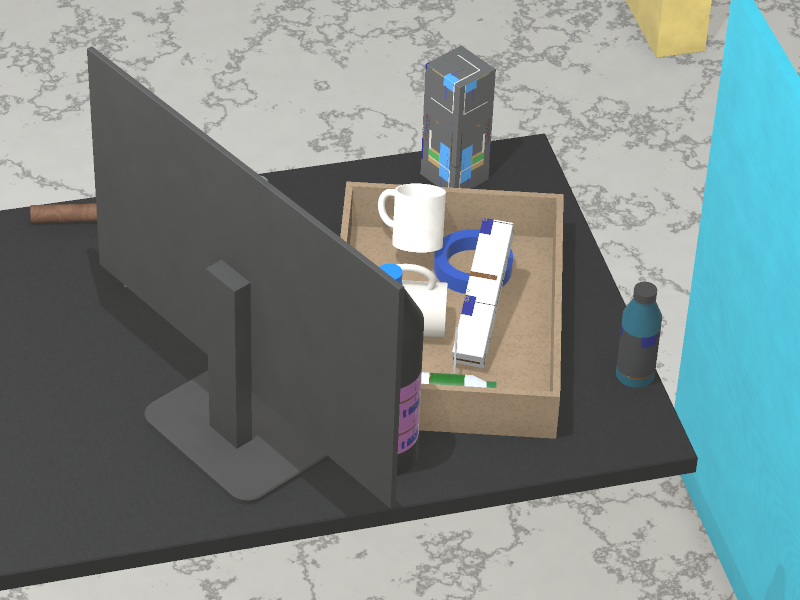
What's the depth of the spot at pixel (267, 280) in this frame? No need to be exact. 3.2 m
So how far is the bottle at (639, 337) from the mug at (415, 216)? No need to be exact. 0.4 m
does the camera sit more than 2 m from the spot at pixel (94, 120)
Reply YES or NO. YES
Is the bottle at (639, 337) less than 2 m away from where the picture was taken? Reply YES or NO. NO
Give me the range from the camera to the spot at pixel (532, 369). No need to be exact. 3.6 m
